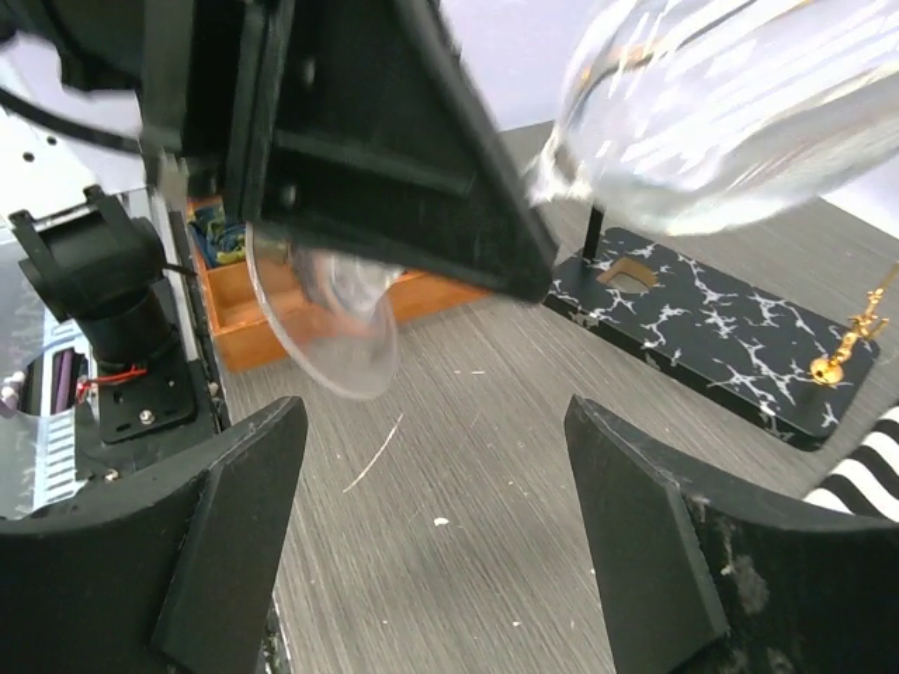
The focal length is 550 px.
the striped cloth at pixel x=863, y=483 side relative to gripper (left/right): Right
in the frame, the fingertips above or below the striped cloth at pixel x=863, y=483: Above
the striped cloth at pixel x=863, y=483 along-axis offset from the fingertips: 0.08 meters
